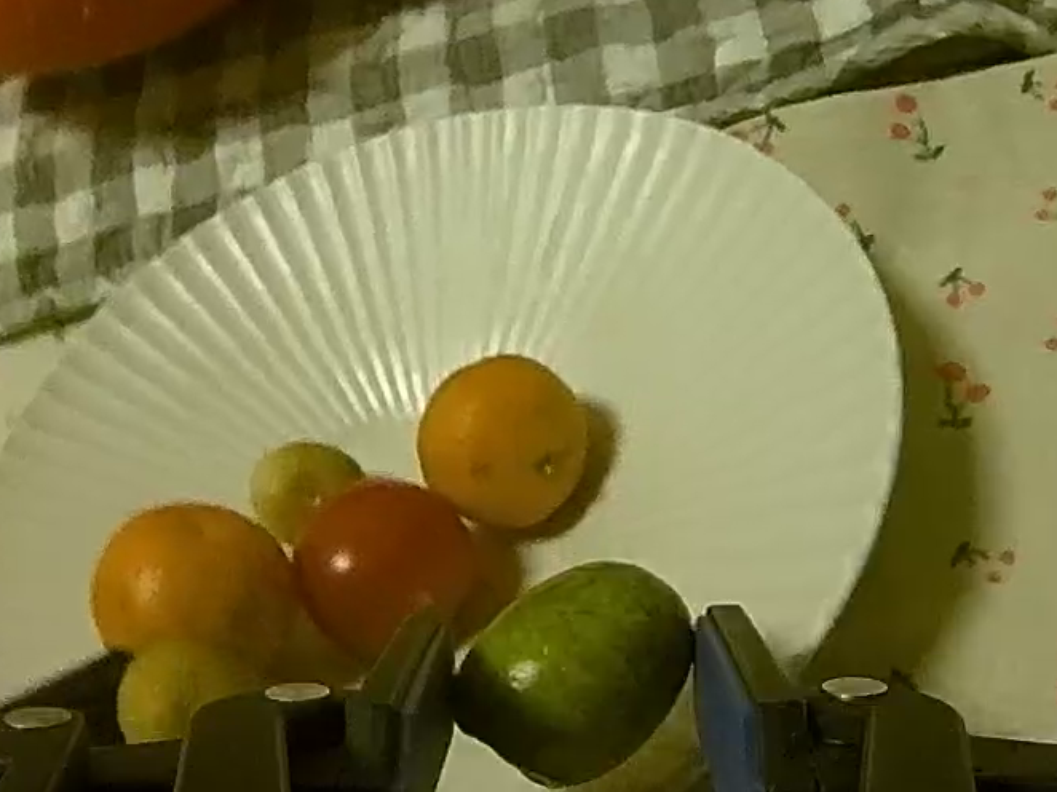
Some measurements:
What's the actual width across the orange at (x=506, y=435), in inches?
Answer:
1.4 in.
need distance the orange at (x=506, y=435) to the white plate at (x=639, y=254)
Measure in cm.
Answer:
6.2 cm.
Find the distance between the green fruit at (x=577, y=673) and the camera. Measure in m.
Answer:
0.130 m.
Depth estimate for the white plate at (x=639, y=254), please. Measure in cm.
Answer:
28.0 cm.
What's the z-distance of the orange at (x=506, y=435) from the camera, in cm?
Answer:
24.4 cm.
